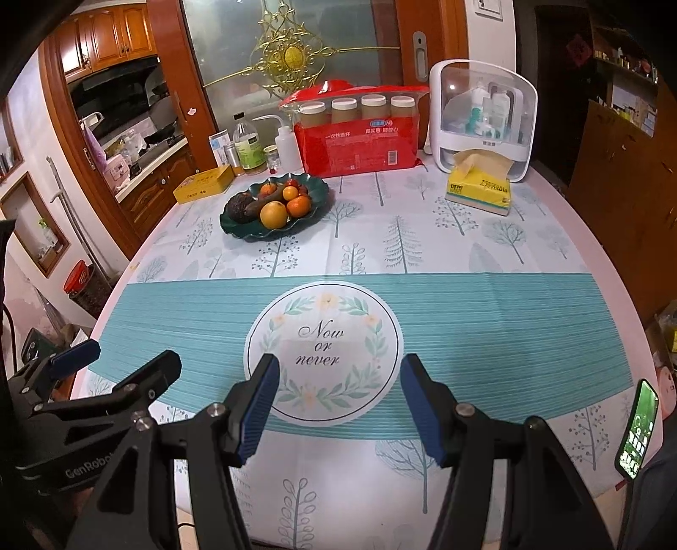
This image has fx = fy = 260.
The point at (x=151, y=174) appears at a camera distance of 1.183 m.
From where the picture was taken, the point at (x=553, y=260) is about 0.339 m away.
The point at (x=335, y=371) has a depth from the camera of 0.287 m.
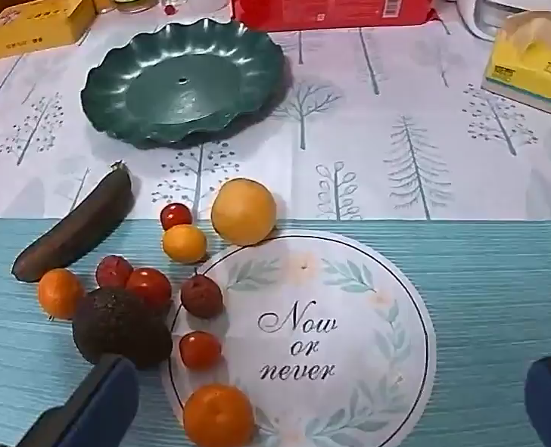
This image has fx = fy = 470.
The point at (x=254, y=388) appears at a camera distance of 0.307 m.
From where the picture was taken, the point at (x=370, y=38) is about 0.572 m away.
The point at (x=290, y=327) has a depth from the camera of 0.334 m.
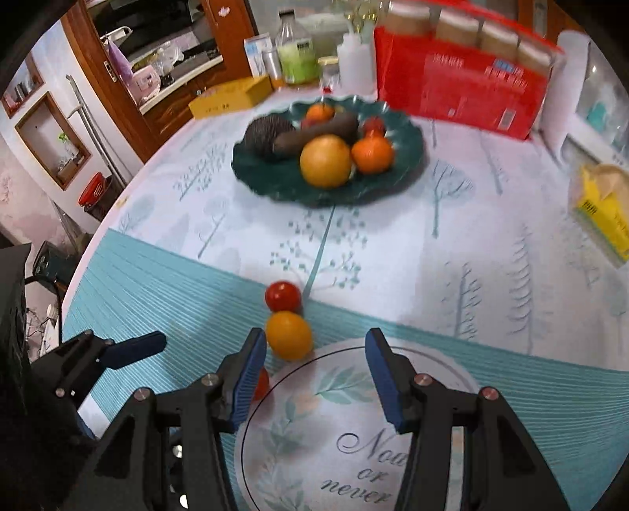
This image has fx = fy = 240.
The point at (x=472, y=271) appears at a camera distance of 0.177 m.
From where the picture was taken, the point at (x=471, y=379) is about 0.139 m away.
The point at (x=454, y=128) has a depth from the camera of 0.275 m.
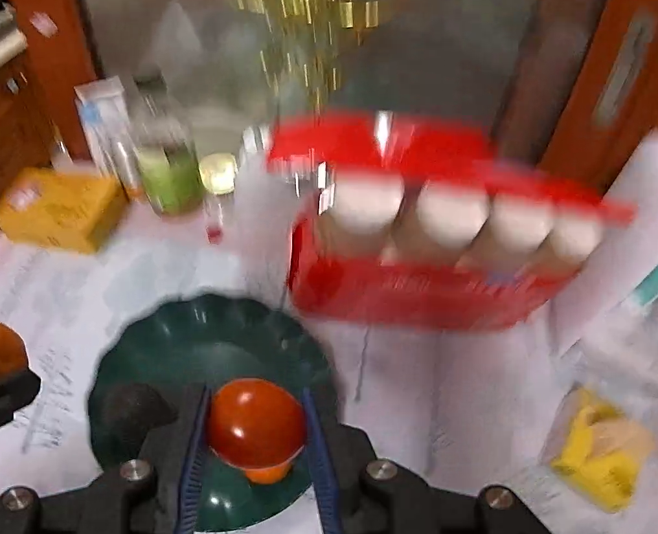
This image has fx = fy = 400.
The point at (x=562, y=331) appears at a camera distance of 0.412 m.
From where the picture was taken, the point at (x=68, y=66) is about 0.398 m away.
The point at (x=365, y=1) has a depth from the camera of 0.340 m.
